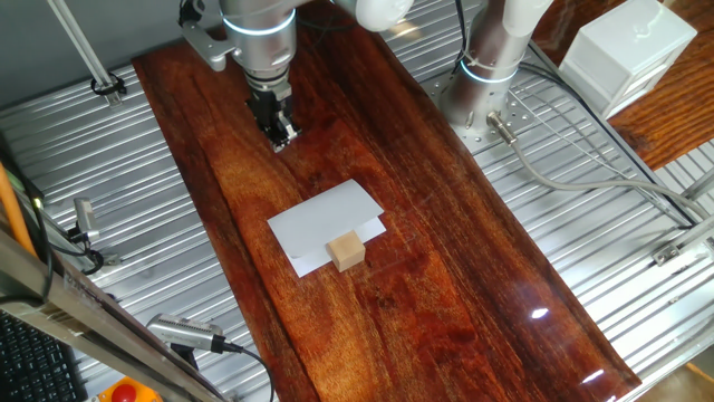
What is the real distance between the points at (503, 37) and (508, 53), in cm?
4.5
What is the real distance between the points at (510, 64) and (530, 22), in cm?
10.6
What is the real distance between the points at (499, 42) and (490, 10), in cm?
6.6
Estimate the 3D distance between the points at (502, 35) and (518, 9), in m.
0.08
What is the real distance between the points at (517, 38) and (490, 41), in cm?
4.9
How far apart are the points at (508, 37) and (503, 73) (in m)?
0.10
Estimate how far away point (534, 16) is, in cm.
93.2
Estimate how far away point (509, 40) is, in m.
0.97
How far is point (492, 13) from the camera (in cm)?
94.7
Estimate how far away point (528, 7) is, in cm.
89.4
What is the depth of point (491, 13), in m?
0.95
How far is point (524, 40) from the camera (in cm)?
99.4
